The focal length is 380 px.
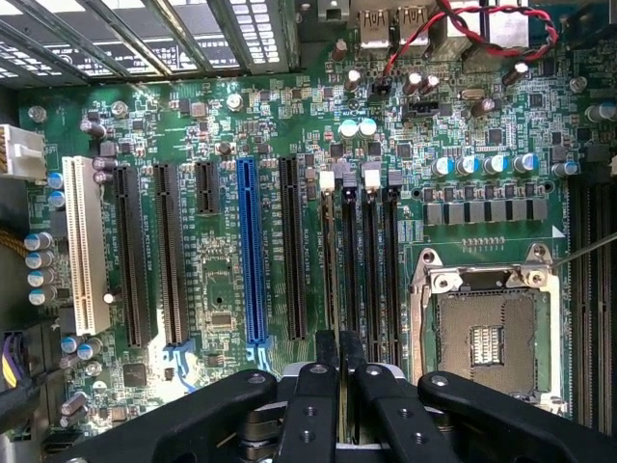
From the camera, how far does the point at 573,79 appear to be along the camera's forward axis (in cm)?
18.8

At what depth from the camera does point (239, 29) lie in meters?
0.144

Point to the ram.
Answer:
(333, 258)

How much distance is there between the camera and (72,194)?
18.0 centimetres

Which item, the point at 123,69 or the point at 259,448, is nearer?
the point at 259,448

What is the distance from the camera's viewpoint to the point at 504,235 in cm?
19.3

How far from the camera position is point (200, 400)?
0.298 ft

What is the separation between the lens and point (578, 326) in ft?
0.627

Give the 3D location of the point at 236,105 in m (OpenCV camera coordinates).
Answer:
(-0.036, -0.066, 0.191)

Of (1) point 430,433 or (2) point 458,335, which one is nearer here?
(1) point 430,433

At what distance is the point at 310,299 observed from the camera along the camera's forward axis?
196 millimetres

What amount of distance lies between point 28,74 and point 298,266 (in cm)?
15.7

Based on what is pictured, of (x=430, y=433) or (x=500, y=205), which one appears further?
(x=500, y=205)

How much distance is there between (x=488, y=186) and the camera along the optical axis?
191 mm

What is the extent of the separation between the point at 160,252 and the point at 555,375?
0.214m

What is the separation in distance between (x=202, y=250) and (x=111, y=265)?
4.9 cm

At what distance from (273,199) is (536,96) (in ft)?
0.467

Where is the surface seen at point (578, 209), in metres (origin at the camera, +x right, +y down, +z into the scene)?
(0.137, -0.013, 0.189)
